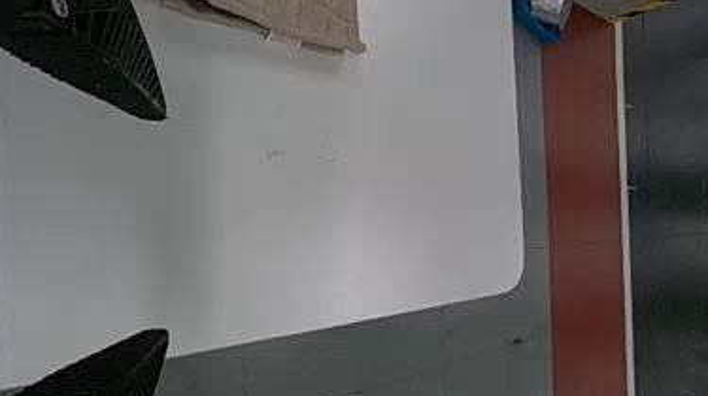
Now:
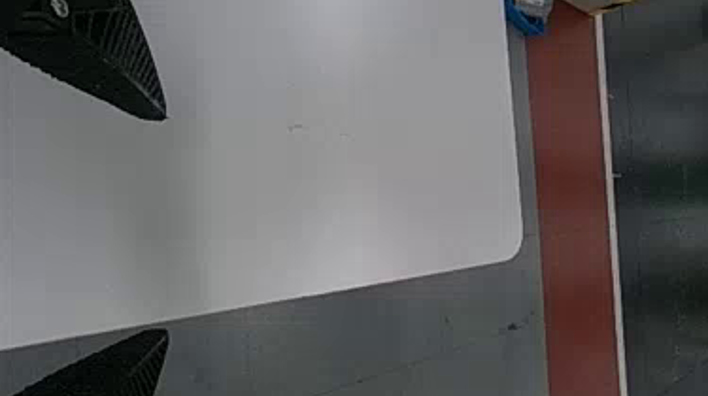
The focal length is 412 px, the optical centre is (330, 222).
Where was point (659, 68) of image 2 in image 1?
[681, 78]
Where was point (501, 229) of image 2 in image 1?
[500, 258]
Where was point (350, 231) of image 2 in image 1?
[332, 265]
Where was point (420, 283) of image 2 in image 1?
hidden
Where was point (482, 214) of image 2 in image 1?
[480, 243]
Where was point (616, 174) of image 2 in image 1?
[631, 186]
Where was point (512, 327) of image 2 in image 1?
[517, 341]
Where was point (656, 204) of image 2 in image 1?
[672, 218]
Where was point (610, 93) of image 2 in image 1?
[628, 103]
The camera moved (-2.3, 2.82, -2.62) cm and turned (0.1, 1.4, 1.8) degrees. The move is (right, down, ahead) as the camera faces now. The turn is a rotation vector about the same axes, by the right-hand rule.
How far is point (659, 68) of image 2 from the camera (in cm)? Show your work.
In image 1: (681, 78)
Lens distortion: small
Without the rotation = (681, 78) rotated by (-0.1, -1.4, -1.8) degrees = (659, 71)
Shift in y = 71 - 68 = 3 px, too small to triangulate
Depth by eye ≈ 321.5 cm
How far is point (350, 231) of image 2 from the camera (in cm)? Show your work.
In image 1: (332, 265)
Lens distortion: small
Without the rotation = (332, 265) rotated by (-0.1, -1.4, -1.8) degrees = (323, 266)
Shift in y = 266 - 231 = 35 px
Pixels from centre = 266 - 222 = 44 px
Depth = (focal length · move down - pixels from centre · move ahead) / shift = (412 · 2.82 - 44 · (-2.62)) / 35 = (1161.84 - (-115.28)) / 35 = 1277.12 / 35 = 36.5 cm
